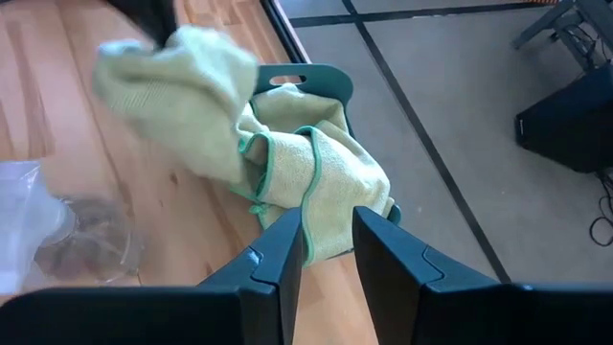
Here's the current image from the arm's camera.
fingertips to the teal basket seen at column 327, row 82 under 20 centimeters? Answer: no
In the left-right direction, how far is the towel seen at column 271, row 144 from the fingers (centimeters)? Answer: 4.5 to the left
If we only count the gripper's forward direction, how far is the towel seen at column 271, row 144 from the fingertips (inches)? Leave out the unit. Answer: 8.2
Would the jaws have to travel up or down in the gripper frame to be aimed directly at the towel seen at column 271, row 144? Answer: down
